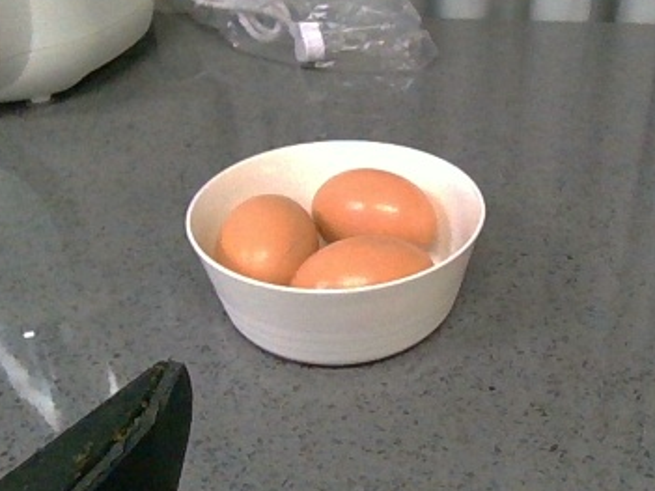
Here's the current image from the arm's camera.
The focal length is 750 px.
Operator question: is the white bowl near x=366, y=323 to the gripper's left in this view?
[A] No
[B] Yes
B
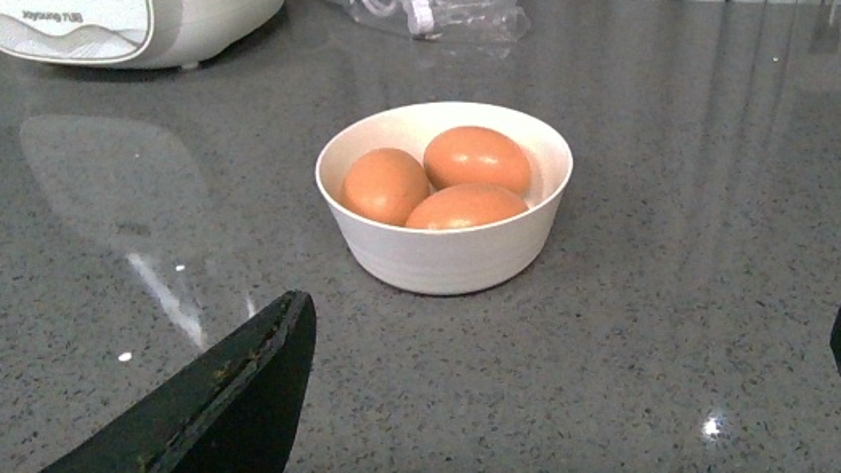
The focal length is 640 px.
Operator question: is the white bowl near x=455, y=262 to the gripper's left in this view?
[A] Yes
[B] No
A
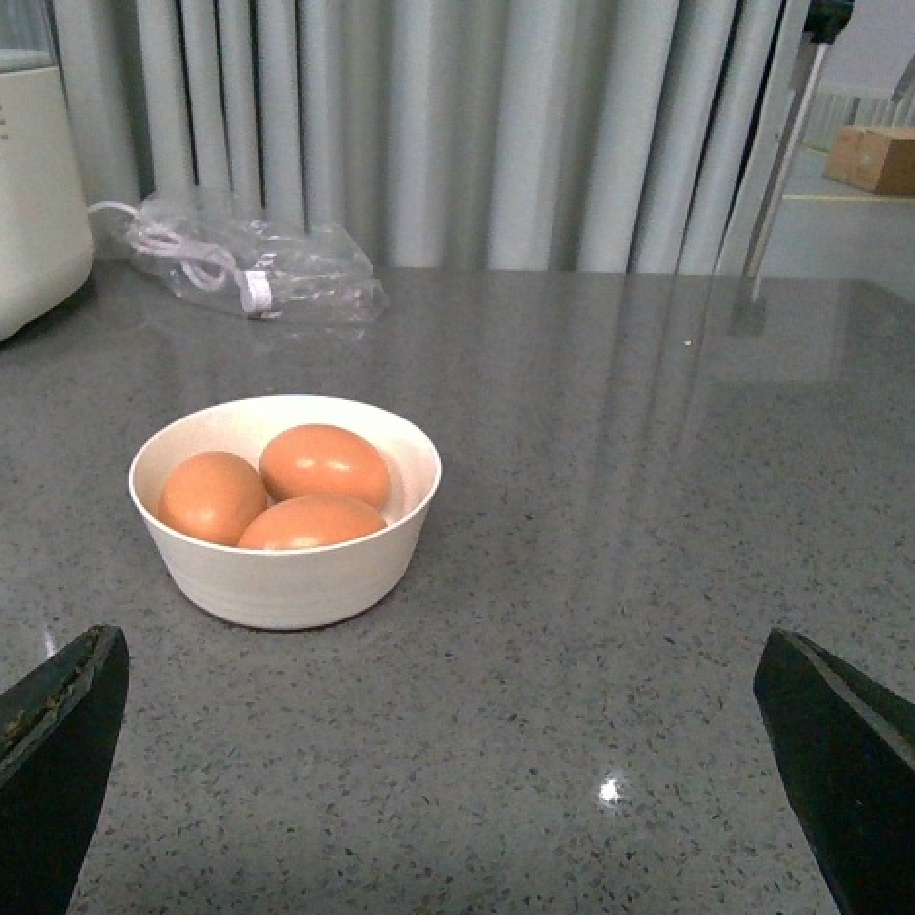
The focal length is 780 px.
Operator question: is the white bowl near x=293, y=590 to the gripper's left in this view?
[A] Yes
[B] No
A
